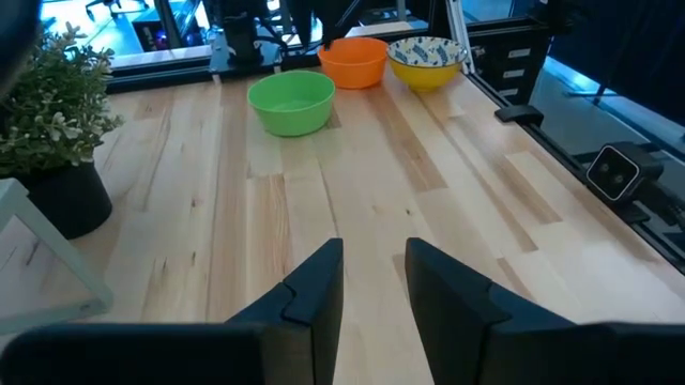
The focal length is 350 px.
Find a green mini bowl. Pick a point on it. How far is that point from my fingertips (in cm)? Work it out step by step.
Where the fingertips would meet: at (377, 256), depth ~ 11.0 cm
Green mini bowl: at (291, 95), depth ~ 52.8 cm
Ahead = object depth - fingertip depth = 52.8 - 11.0 = 41.8 cm
Right of the fingertips ~ -9.1 cm
Down from the fingertips ~ -17.1 cm
Total distance = sqrt(ahead**2 + right**2 + down**2) = sqrt(41.8**2 + (-9.1)**2 + (-17.1)**2) = 46.1 cm
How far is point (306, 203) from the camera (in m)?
0.374
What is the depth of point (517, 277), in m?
0.295
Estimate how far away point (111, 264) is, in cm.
32.6
